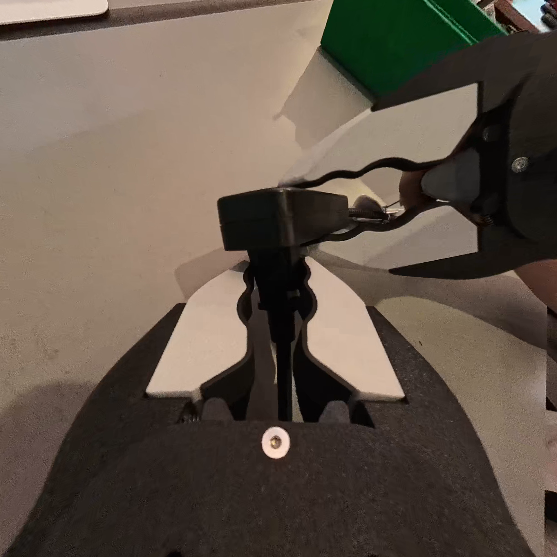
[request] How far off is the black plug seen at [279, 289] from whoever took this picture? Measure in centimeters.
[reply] 12.0
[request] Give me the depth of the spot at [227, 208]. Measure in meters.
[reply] 0.100
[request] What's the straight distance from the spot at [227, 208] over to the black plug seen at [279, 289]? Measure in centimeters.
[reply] 4.6
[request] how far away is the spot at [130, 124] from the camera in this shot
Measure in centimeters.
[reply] 19.6
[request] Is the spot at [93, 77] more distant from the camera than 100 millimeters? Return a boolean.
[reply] True
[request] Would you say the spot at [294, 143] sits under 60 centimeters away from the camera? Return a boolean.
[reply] True
